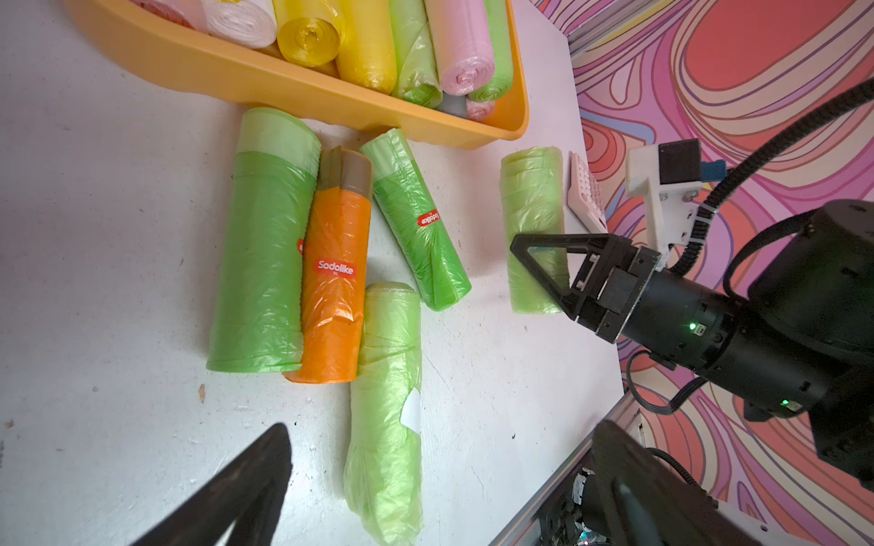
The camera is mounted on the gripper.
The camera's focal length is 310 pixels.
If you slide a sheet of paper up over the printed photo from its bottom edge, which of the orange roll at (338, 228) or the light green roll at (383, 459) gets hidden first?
the light green roll

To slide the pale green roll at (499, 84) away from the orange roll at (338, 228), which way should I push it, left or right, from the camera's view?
right

